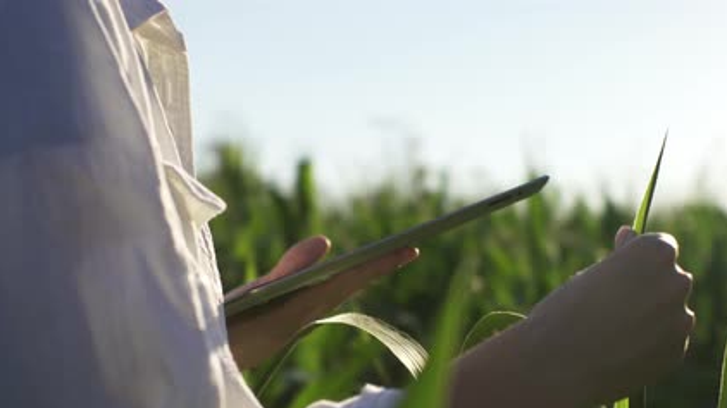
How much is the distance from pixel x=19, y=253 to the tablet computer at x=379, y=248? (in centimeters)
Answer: As the crow flies, pixel x=19, y=253 to the tablet computer at x=379, y=248 is 27.9 cm.
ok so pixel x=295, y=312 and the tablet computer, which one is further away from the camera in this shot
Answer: Of pixel x=295, y=312 and the tablet computer, the one farther from the camera is pixel x=295, y=312.
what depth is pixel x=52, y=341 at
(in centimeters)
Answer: The depth of pixel x=52, y=341 is 93.2 cm.
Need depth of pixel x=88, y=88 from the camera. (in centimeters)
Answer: Pixel x=88, y=88 is at a depth of 96.8 cm.
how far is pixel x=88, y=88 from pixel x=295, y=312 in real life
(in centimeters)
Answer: The distance from pixel x=295, y=312 to pixel x=88, y=88 is 41.4 cm.
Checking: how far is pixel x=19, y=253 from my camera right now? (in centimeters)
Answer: The depth of pixel x=19, y=253 is 93.7 cm.
